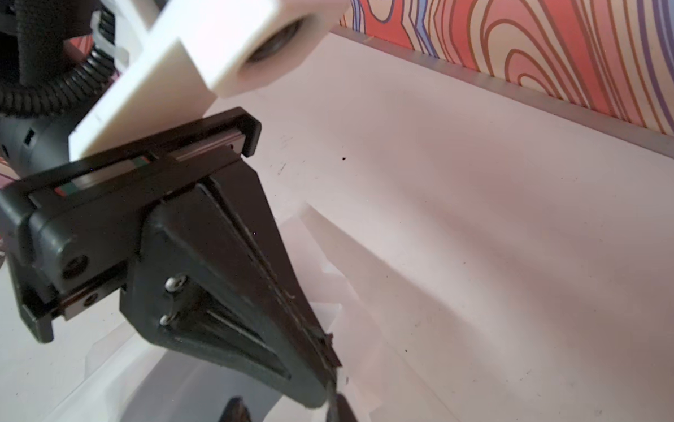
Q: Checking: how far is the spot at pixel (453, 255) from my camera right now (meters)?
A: About 0.339 m.
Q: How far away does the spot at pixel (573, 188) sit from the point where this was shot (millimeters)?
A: About 346 mm.
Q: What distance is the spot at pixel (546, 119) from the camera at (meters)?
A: About 0.394 m.
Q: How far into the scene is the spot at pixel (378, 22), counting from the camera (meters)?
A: About 0.559 m.
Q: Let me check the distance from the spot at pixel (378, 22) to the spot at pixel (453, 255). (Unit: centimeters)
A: About 36.7 cm.
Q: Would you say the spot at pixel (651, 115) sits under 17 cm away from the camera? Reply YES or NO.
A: NO.
